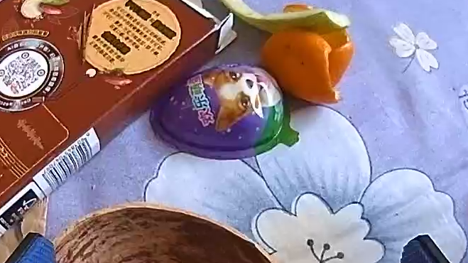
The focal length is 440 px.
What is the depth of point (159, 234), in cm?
17.9
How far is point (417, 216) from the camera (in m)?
0.212
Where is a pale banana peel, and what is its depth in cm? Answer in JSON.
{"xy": [307, 19], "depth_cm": 21.7}
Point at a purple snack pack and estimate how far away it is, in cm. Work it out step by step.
Position in the image: (224, 112)
Edges: (157, 132), (282, 96)
Size in pixels = √((282 − 157)² + (132 − 96)²) = 130 px
Actual size ≈ 6.4 cm
Distance = focal length × actual size / size in pixels = 440 × 6.4 / 130 = 21.7 cm
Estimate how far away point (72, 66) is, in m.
0.199
